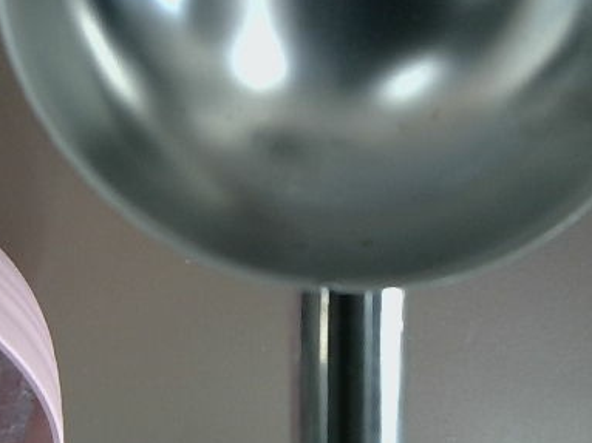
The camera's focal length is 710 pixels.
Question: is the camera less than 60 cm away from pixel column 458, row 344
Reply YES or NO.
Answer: YES.

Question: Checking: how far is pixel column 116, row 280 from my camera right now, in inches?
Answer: 13.6 in or so.

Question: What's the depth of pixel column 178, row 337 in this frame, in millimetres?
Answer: Pixel column 178, row 337 sits about 371 mm away.

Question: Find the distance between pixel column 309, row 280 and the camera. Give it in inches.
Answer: It's roughly 7.1 in from the lens.

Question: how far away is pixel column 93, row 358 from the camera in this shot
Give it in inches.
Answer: 14.7 in or so.

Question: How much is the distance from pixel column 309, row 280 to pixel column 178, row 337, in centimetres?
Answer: approx 20.6 cm

